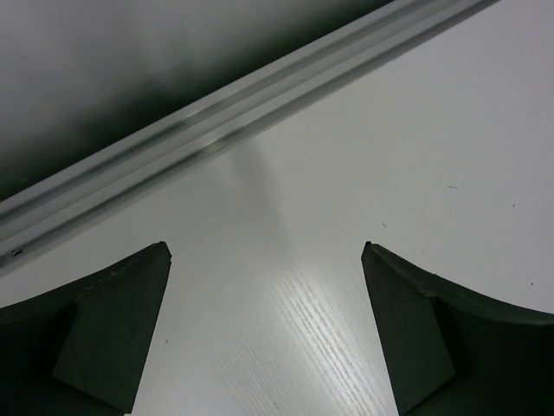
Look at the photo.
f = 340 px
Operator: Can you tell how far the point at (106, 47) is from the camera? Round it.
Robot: It's about 26 cm away.
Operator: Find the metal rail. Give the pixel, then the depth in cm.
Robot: (216, 118), 31 cm
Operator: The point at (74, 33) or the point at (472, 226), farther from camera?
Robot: The point at (472, 226) is farther.
